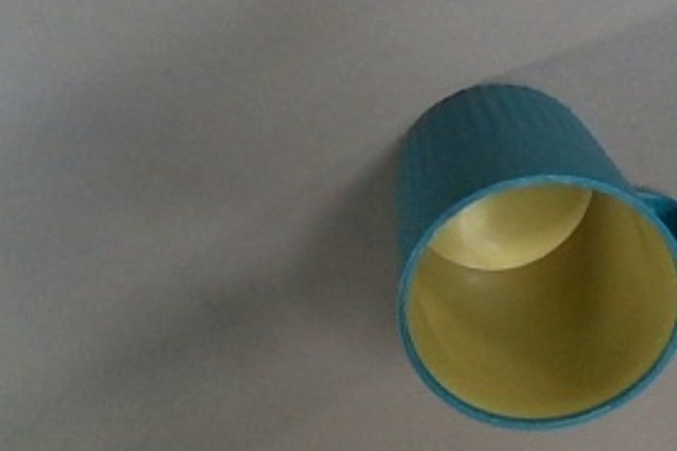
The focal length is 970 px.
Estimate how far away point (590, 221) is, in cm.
35.8
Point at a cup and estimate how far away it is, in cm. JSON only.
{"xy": [555, 276], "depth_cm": 35.7}
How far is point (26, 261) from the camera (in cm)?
36.8
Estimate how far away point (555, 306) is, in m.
0.34
